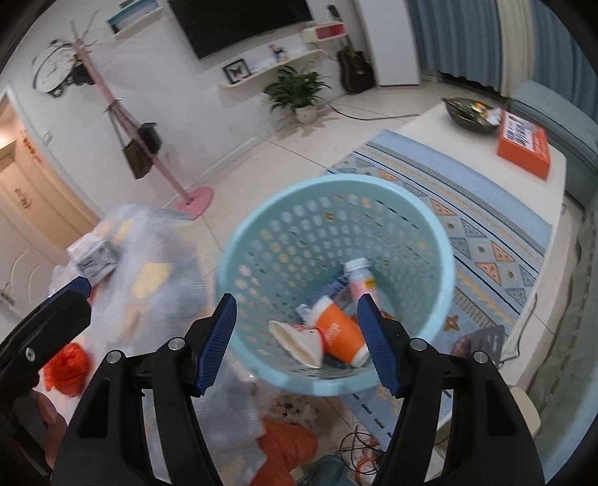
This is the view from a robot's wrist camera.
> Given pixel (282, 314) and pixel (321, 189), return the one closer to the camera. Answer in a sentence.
I'd say pixel (321, 189).
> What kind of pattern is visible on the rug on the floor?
The rug has stripes and geometric shapes such as triangles and diamonds.
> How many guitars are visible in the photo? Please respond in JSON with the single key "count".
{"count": 1}
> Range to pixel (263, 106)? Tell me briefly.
Roughly 167.3 centimetres.
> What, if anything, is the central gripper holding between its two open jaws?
Nothing
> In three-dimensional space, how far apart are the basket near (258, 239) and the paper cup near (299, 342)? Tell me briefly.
Straight line: 15.3 centimetres.
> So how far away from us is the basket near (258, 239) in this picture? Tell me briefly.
Somewhere near 32.0 centimetres.
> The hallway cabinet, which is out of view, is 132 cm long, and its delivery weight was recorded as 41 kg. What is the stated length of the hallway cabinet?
132 cm
